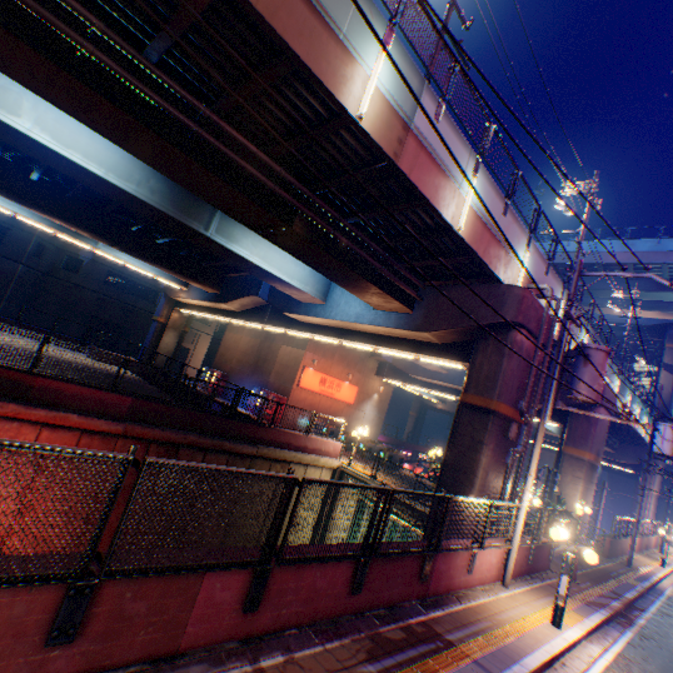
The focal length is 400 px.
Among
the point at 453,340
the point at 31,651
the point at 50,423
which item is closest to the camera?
the point at 31,651

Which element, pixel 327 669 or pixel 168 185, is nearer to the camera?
pixel 327 669

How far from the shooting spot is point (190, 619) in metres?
4.90

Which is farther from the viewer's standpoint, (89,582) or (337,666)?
(337,666)

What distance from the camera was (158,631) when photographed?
4621 mm

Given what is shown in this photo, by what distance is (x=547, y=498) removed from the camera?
2547 cm

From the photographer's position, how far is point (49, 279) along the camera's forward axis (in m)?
40.3

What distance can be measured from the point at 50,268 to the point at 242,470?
4644cm

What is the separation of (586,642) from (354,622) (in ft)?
23.7

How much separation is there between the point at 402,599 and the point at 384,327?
36.4 feet

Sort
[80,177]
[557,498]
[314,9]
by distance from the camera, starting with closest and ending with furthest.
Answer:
[314,9]
[80,177]
[557,498]

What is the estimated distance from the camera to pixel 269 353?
33.3m

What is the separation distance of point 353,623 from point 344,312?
14158 mm

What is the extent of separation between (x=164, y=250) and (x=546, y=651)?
2586 centimetres

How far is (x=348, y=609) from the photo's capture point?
23.3 feet

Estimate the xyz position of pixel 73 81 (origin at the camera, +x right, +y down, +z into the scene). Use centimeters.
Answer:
(-550, -532, 790)

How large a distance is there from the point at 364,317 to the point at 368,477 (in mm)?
8542

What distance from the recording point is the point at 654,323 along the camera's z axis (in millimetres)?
50429

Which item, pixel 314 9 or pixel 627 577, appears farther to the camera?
pixel 627 577

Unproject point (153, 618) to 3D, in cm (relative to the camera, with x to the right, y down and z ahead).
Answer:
(-206, 314, 456)

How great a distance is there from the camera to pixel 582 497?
24.1 m

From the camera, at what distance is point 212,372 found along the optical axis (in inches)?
1455

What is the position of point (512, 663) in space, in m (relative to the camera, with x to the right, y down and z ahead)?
(3.13, 5.83, 7.59)
